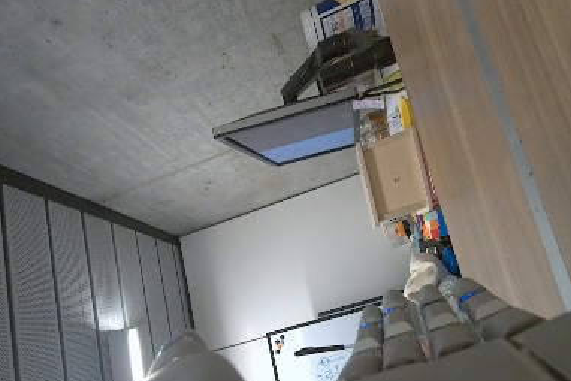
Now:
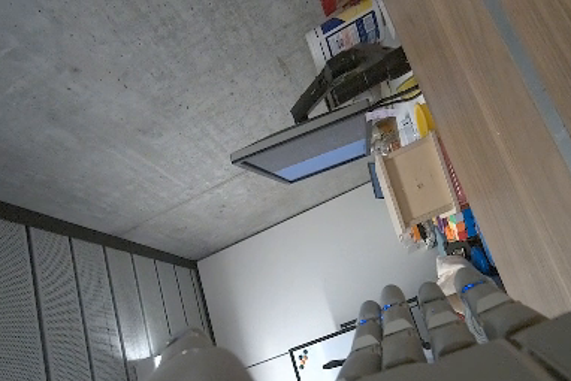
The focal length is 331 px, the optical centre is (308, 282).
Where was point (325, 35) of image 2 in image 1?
[319, 15]
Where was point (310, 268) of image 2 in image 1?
[294, 254]
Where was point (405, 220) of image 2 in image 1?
[379, 213]
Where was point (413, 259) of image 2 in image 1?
[396, 254]
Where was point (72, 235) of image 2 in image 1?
[49, 197]
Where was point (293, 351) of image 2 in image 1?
[270, 336]
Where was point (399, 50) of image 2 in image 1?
[387, 40]
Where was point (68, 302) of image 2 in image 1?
[40, 270]
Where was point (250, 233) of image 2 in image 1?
[236, 213]
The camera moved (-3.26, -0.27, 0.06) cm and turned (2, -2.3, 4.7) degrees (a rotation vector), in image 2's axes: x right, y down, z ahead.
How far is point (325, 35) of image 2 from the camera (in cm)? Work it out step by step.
In image 1: (319, 15)
Lens distortion: small, but non-square pixels can throw off triangulation
Depth by eye ≈ 92.7 cm
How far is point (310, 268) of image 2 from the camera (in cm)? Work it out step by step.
In image 1: (294, 254)
Lens distortion: small
With the camera's turn undone = (294, 254) rotated by (-2, 2.3, -4.7) degrees = (306, 266)
Parallax in x = 306 − 310 = -4 px, too small to triangulate
Depth by eye ≈ 242.3 cm
